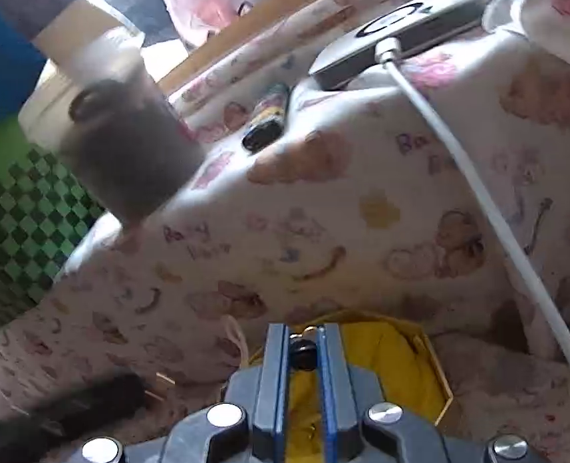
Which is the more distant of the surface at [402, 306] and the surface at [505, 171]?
the surface at [402, 306]
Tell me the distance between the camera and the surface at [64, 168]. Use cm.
33.4 cm
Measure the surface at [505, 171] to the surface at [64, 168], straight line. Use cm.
35.0 cm
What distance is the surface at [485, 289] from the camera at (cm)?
20.0 cm
